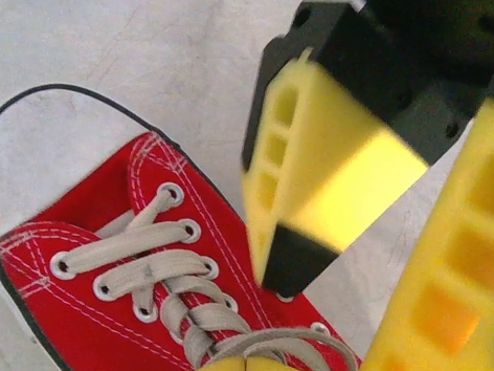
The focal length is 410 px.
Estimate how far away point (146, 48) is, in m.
0.221
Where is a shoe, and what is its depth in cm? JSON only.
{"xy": [119, 262], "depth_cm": 14.0}
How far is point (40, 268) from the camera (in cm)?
14.1
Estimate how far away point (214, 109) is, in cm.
21.4
